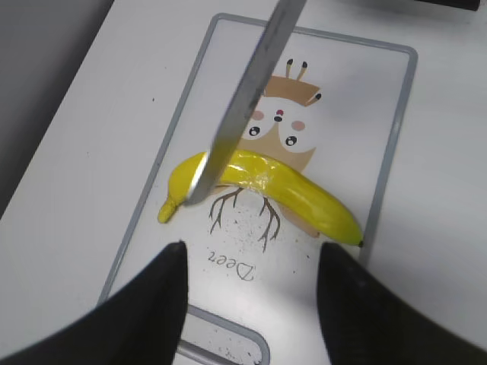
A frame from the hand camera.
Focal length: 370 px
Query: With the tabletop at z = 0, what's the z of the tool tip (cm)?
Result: The tips are 23.2 cm up.
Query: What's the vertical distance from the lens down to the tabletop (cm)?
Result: The camera is at 35.4 cm.
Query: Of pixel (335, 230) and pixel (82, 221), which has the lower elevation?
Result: It's pixel (82, 221).
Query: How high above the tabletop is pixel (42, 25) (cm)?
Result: It's 3.8 cm up.
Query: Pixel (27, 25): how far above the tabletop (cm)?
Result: Its height is 5.3 cm.
